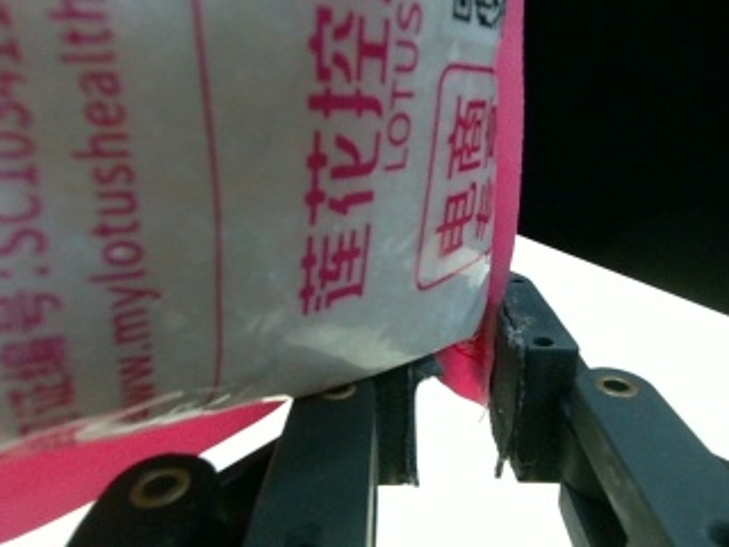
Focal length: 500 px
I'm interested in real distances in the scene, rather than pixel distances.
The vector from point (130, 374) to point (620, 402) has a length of 6.2 centimeters.
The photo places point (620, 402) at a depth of 6.6 centimeters.
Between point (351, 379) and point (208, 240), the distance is 3.2 centimeters.
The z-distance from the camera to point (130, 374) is 5.7 centimeters.
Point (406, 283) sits 7.1 centimeters from the camera.
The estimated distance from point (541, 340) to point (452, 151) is 3.3 centimeters.
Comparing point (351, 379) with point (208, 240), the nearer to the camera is point (208, 240).
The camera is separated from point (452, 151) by 6.4 centimeters.
